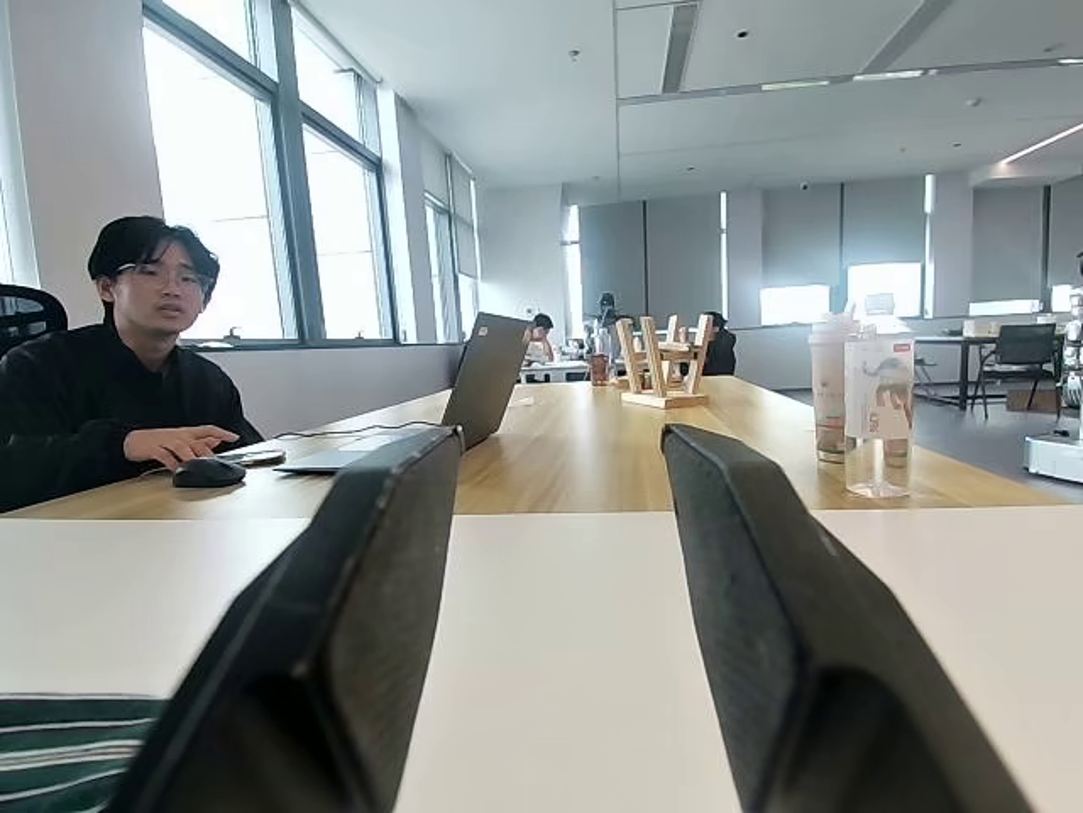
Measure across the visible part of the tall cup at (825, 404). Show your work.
Real span ≈ 17.9 cm
Edge pixels: (820, 458), (834, 315)
Span in the image = sqrt((834 - 820)^2 + (458 - 315)^2) = 144 px
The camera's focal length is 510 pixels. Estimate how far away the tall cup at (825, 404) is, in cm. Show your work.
Depth = focal length * real span / span in the image = 510 * 17.9 / 144 = 63.4 cm
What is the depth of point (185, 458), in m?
0.868
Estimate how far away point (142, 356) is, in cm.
101.2
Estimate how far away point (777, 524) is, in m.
0.064
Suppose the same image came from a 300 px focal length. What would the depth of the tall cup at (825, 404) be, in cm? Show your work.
Depth = focal length * real span / span in the image = 300 * 17.9 / 144 = 37.3 cm
